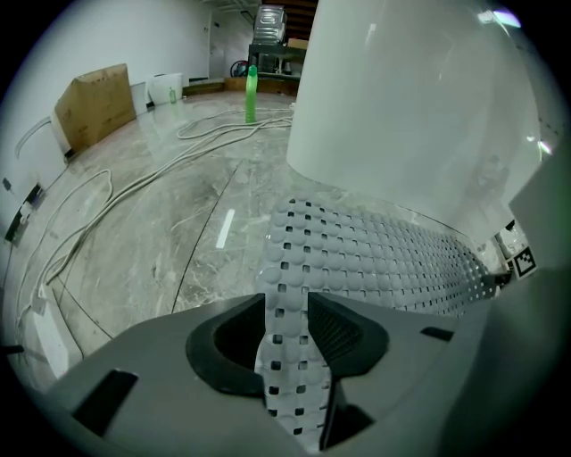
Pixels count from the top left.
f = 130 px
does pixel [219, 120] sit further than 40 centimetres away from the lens Yes.
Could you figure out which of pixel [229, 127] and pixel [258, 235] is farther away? I'd go with pixel [229, 127].
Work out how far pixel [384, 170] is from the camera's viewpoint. It's about 24.1 centimetres away.
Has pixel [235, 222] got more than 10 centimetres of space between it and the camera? Yes.
